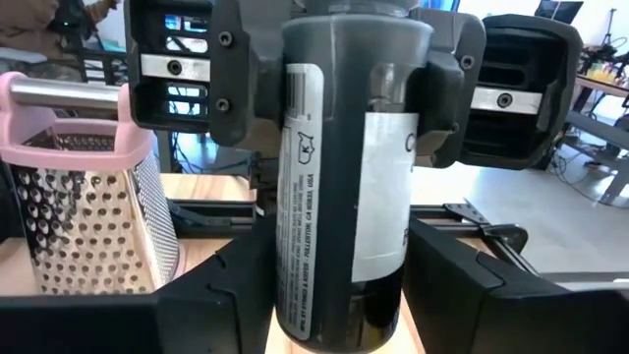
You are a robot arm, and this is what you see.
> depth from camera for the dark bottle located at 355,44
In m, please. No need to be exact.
0.07
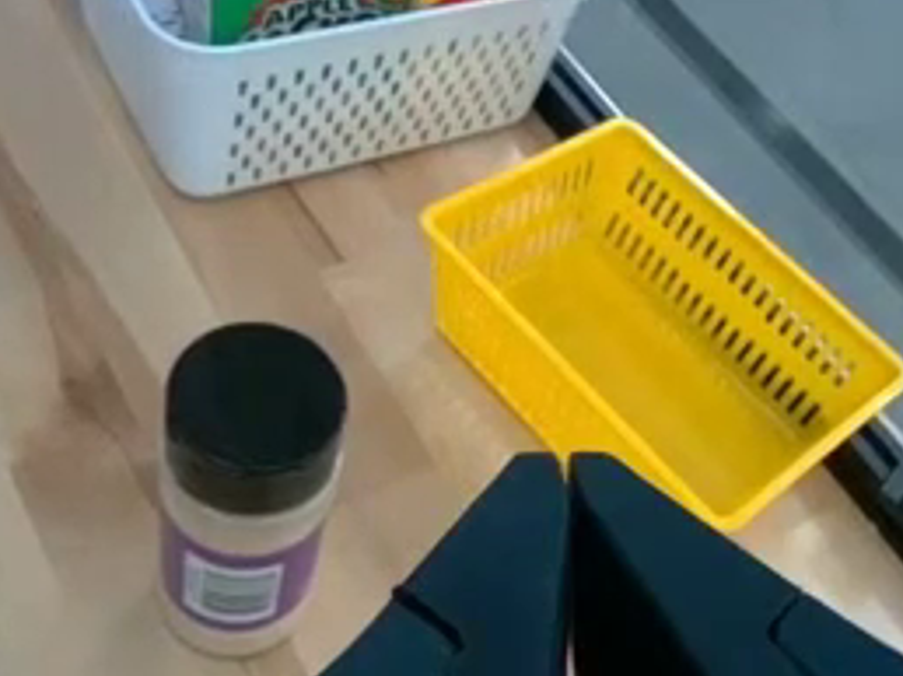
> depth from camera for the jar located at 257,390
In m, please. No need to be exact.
0.28
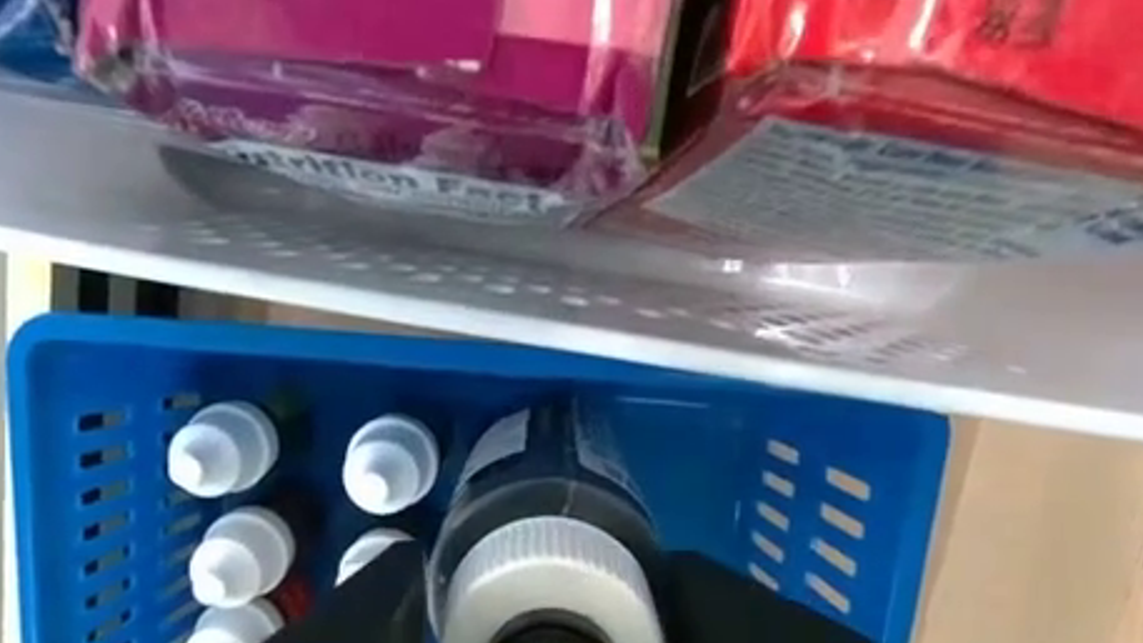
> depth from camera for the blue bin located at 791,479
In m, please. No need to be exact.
0.16
